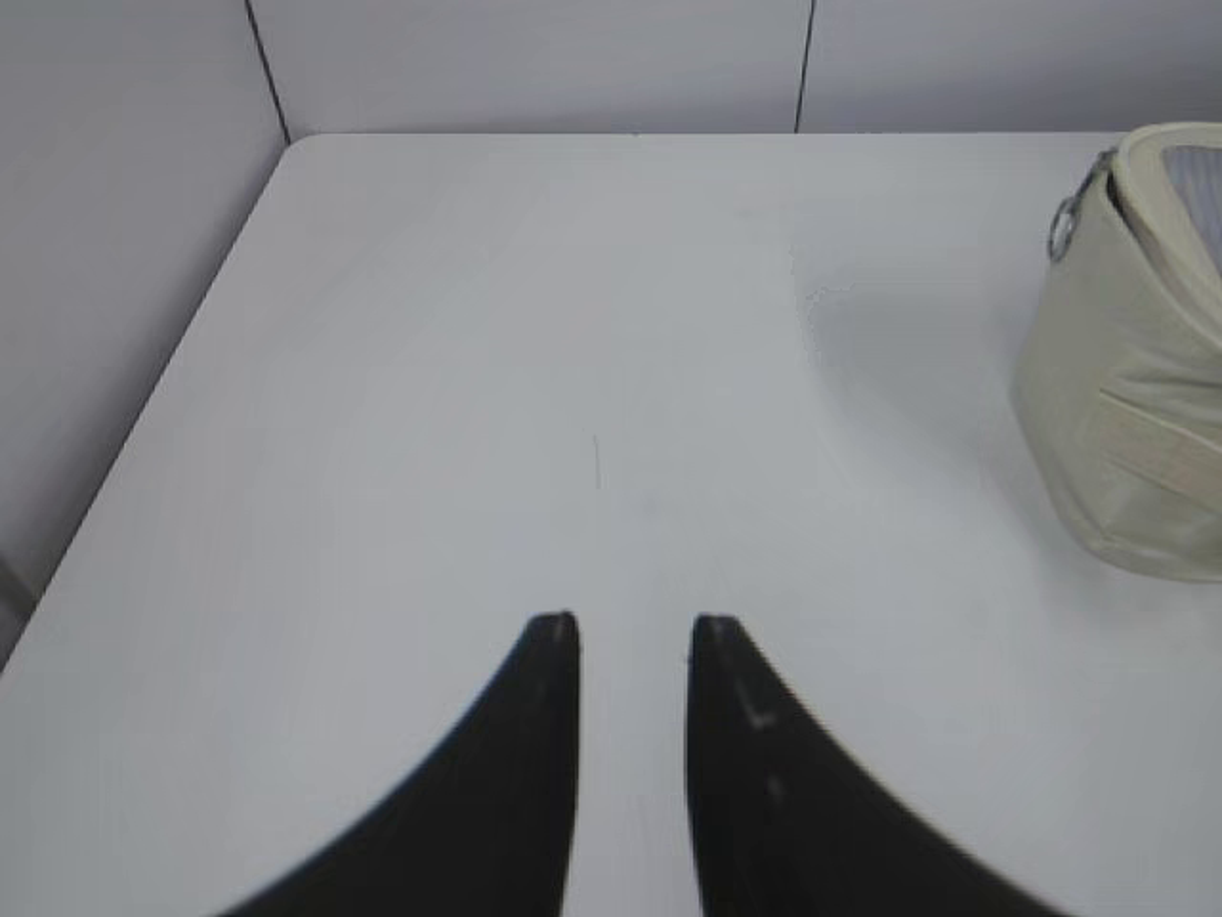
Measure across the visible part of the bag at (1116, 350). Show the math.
Real size ~ 18.0 cm
Edges: (1116, 146), (1116, 566)
Size in pixels = 566 - 146 = 420 px
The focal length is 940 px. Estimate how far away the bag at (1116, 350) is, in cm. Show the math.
Distance = focal length * real size / size in pixels = 940 * 18.0 / 420 = 40.3 cm
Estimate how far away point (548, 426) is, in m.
0.479
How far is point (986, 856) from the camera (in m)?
0.333
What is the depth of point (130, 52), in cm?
51.3
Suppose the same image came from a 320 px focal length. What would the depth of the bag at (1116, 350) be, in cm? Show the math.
Distance = focal length * real size / size in pixels = 320 * 18.0 / 420 = 13.7 cm
